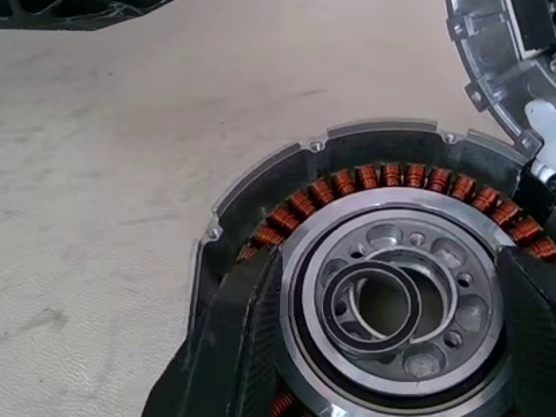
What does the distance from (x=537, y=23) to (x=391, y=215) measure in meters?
0.049

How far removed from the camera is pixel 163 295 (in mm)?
141

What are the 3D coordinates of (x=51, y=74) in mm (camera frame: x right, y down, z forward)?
(-81, -49, 198)

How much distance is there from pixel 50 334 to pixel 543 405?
0.115m

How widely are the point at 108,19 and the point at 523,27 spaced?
0.092 metres

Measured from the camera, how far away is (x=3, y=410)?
12.9cm

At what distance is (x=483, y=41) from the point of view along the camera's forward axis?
0.363ft

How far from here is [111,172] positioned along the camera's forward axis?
0.167 meters

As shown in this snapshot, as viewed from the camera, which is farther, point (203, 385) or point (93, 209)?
point (93, 209)

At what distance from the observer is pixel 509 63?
10.8 cm

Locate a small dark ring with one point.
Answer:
(369, 306)

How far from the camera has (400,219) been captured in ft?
0.335

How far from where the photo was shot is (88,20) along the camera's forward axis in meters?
0.124

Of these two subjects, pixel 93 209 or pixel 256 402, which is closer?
pixel 256 402

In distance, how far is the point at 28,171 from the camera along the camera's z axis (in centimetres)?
17.1

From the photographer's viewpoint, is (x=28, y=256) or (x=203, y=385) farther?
(x=28, y=256)

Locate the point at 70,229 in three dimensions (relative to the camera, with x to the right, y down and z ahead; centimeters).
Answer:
(-5.8, 0.6, 15.6)

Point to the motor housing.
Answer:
[383, 180]

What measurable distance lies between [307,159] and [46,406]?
83 millimetres
